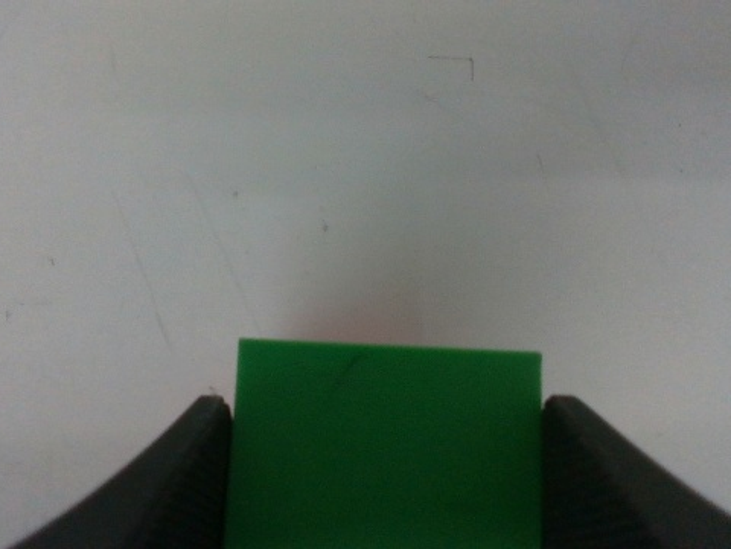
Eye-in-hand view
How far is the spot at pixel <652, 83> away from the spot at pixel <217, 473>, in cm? 18.6 cm
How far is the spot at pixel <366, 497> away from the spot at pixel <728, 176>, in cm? 17.5 cm
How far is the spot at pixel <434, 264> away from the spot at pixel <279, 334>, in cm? 4.9 cm
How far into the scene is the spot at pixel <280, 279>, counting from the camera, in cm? 19.3 cm
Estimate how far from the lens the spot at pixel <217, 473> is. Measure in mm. 107 mm
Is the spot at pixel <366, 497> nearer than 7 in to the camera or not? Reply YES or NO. YES
